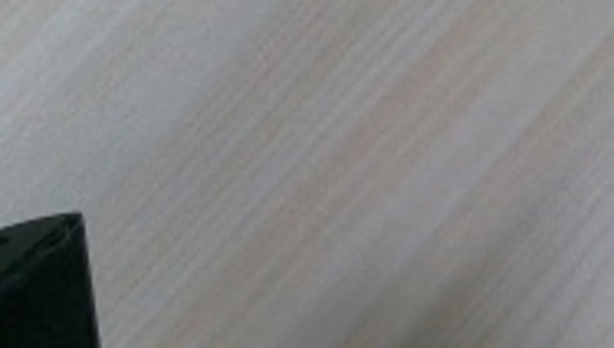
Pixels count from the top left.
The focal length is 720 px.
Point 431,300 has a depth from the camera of 15.2 cm.
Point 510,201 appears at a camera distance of 15.5 cm.
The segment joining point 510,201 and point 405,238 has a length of 2.5 cm.
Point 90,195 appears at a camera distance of 15.9 cm.
